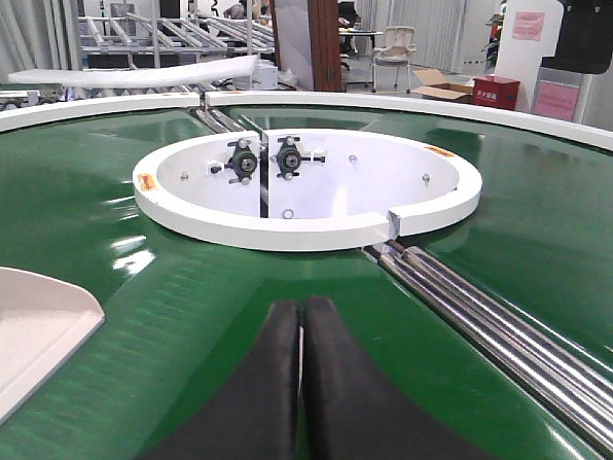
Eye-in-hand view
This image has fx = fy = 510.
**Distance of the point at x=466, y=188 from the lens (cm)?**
86.6 cm.

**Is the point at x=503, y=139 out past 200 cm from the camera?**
Nope.

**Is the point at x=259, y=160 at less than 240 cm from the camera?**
Yep.

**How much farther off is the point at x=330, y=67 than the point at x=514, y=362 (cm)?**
163.5 cm.

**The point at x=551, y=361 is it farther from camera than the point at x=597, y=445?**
Yep.

